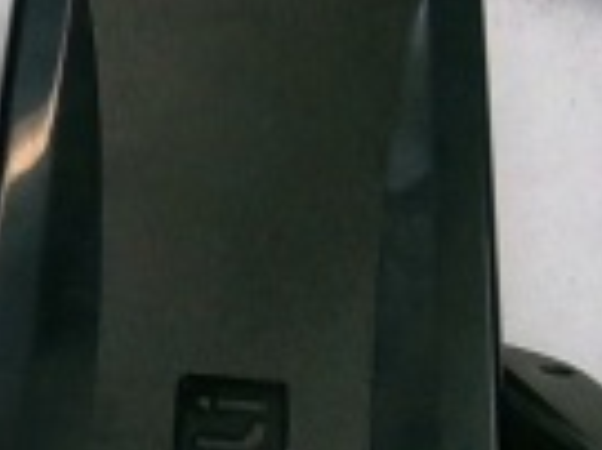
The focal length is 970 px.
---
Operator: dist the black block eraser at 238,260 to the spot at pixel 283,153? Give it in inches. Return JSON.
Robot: {"result_in": 0.4}
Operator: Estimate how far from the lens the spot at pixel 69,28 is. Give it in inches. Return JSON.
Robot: {"result_in": 3.5}
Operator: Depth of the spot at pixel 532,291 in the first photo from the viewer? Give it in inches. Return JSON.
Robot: {"result_in": 5.1}
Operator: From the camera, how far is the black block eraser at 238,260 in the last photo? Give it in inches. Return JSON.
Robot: {"result_in": 3.2}
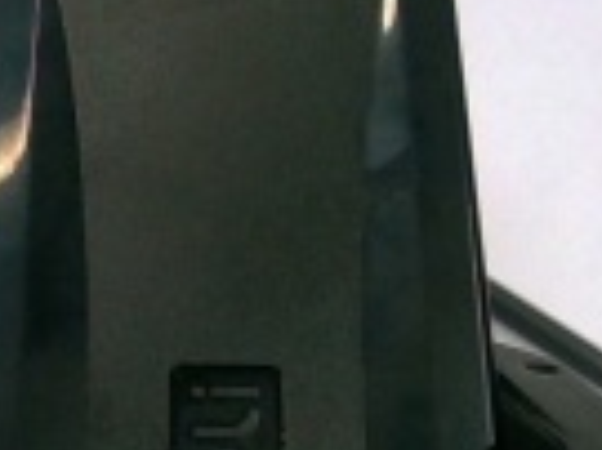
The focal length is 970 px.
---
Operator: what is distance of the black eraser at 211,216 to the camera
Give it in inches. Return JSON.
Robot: {"result_in": 3.3}
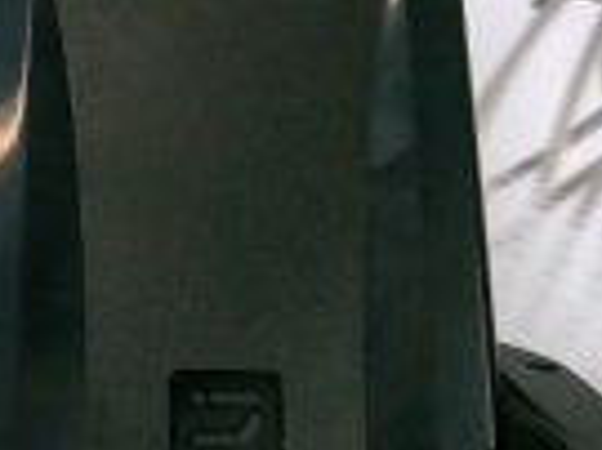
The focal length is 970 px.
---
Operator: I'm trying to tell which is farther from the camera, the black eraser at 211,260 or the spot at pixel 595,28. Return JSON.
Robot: {"result": "spot at pixel 595,28"}
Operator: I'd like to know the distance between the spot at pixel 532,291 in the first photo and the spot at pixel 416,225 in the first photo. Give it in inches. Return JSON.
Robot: {"result_in": 1.9}
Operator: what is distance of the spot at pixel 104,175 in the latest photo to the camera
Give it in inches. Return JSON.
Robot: {"result_in": 3.2}
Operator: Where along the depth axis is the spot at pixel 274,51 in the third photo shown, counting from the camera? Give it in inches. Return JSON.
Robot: {"result_in": 3.5}
